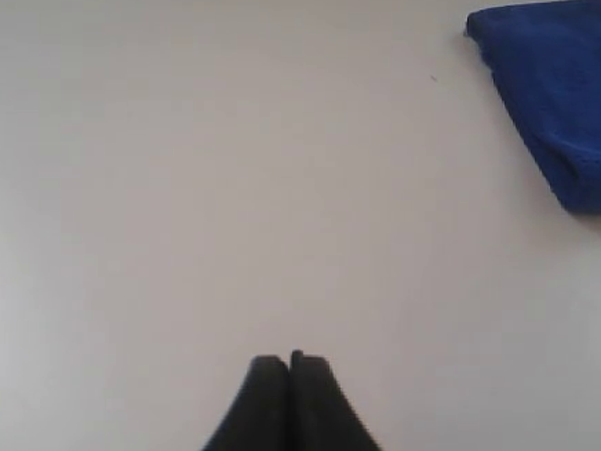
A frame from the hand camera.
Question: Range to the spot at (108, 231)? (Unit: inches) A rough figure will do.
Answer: The spot at (108, 231) sits about 12 in away.

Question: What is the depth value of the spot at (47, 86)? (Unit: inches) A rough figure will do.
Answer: The depth is 16 in.

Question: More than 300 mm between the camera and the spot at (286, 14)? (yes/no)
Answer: yes

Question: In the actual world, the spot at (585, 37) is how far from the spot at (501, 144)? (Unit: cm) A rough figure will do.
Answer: Just about 11 cm.

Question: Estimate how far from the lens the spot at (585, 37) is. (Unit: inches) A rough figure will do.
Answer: The spot at (585, 37) sits about 16 in away.

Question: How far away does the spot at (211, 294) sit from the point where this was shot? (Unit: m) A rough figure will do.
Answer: Roughly 0.29 m from the viewpoint.

